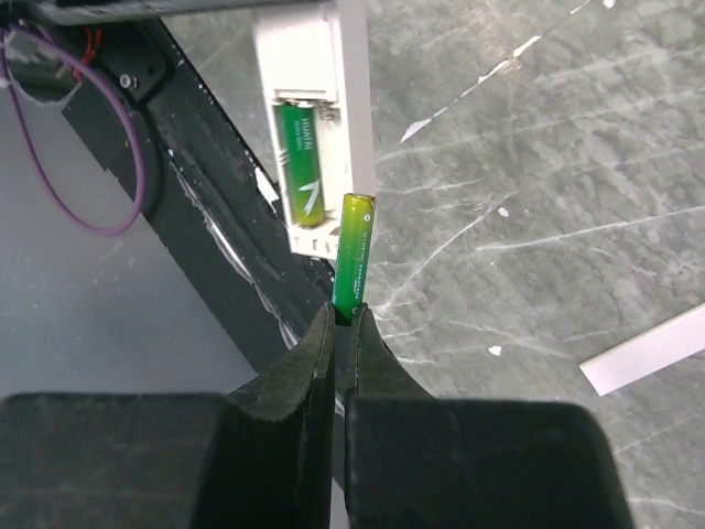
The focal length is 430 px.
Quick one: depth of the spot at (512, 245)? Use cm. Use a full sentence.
In this image, the depth of the spot at (512, 245) is roughly 31.4 centimetres.
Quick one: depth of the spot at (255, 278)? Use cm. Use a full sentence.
In this image, the depth of the spot at (255, 278) is roughly 37.1 centimetres.
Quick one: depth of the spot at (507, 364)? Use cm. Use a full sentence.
In this image, the depth of the spot at (507, 364) is roughly 33.5 centimetres.
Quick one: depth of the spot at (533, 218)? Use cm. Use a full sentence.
In this image, the depth of the spot at (533, 218) is roughly 30.6 centimetres.
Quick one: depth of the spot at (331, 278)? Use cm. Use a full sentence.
In this image, the depth of the spot at (331, 278) is roughly 35.6 centimetres.
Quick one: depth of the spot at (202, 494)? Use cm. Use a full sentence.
In this image, the depth of the spot at (202, 494) is roughly 3.2 centimetres.
